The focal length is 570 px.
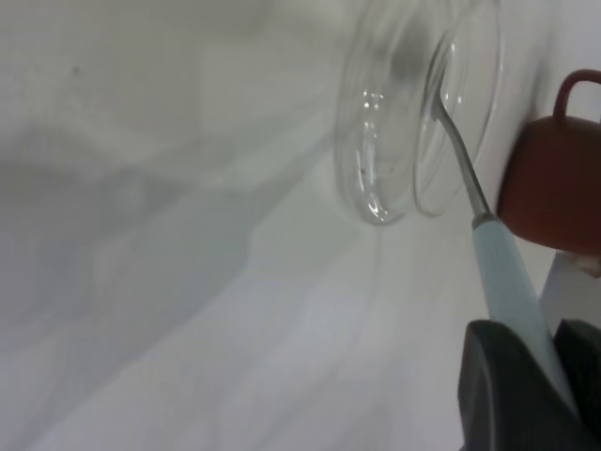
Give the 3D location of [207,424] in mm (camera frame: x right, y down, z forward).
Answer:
(-29, 56, 169)

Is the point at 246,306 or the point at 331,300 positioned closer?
the point at 246,306

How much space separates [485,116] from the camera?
31.8cm

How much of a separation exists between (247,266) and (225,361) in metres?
0.03

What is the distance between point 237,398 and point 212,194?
0.07m

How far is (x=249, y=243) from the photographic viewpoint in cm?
15.7

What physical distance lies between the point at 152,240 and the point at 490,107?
247mm

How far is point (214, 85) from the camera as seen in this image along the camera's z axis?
0.412ft

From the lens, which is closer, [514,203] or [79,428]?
[79,428]

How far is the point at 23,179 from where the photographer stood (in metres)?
0.10

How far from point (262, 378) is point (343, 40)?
4.27 inches

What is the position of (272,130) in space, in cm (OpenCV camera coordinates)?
(-0.9, -2.7, 14.9)

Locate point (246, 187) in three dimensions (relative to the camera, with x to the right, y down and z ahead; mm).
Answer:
(-16, -12, 148)

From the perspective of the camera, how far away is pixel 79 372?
0.12m

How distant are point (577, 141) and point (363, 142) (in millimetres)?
247

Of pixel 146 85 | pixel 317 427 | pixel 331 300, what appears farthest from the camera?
pixel 317 427

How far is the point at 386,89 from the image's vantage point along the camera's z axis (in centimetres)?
19.8

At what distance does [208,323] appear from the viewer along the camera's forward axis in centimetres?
15.3

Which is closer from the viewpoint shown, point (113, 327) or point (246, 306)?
point (113, 327)

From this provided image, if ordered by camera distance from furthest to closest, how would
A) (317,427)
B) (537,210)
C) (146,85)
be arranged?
(537,210), (317,427), (146,85)

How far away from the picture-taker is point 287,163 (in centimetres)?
16.0

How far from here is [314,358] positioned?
22.1cm

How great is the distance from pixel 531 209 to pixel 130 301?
1.080 feet
